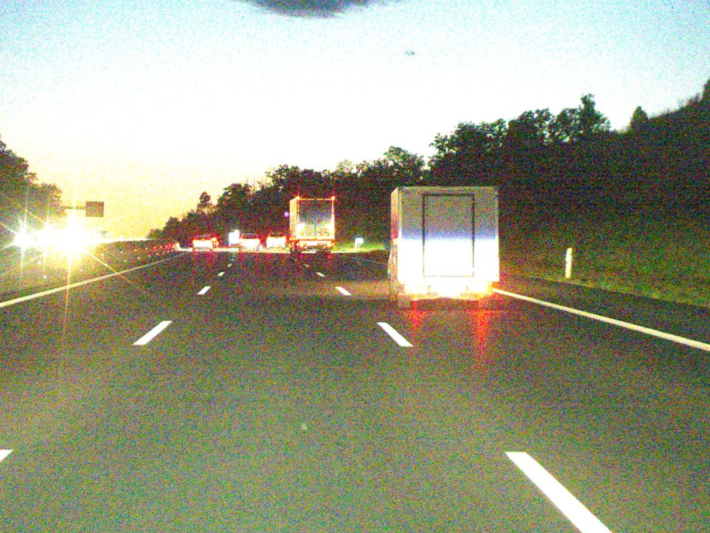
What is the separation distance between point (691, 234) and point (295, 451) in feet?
171

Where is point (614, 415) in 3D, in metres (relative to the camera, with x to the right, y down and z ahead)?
(2.14, 1.22, 15.25)

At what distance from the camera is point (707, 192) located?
244 feet

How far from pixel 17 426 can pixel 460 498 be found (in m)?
4.79

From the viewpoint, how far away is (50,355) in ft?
71.7

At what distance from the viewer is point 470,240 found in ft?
111

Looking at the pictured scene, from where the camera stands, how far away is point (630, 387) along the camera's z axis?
1786 cm

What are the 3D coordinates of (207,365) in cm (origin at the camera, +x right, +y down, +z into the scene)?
(-161, 107, 2015)

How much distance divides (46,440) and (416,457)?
2.86 meters

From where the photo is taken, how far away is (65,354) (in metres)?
21.9

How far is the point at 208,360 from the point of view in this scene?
21208mm

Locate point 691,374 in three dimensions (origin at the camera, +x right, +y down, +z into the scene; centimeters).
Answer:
(350, 111, 1933)

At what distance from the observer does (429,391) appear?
57.9 feet

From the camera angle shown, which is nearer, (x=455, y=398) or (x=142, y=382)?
(x=455, y=398)

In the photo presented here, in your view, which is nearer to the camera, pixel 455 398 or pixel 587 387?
pixel 455 398

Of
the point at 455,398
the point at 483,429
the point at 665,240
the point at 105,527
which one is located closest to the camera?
the point at 105,527

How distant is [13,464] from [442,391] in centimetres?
640

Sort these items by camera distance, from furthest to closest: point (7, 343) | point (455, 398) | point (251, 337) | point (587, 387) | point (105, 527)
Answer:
point (251, 337), point (7, 343), point (587, 387), point (455, 398), point (105, 527)

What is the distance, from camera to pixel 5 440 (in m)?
13.5

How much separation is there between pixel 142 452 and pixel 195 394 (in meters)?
4.45

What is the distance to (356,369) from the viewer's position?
65.7 feet

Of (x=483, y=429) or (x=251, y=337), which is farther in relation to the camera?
(x=251, y=337)

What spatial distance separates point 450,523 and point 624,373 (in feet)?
32.9
